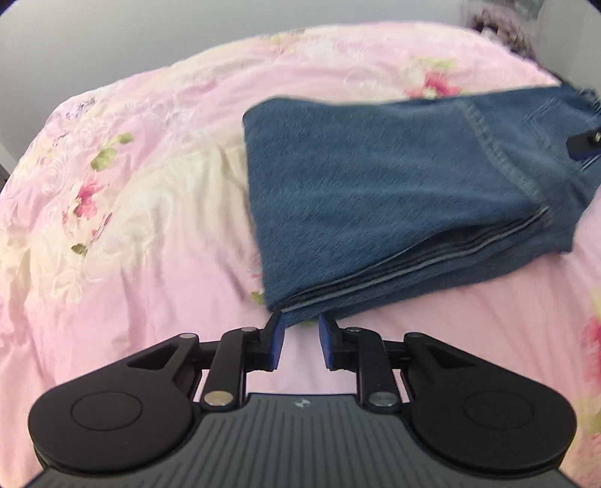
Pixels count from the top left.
* **which farther point (69, 293) vs point (288, 176):** Point (69, 293)
* **distance from point (69, 293) to point (288, 176):** 12.1 inches
* **range to point (259, 19):** 43.3 inches
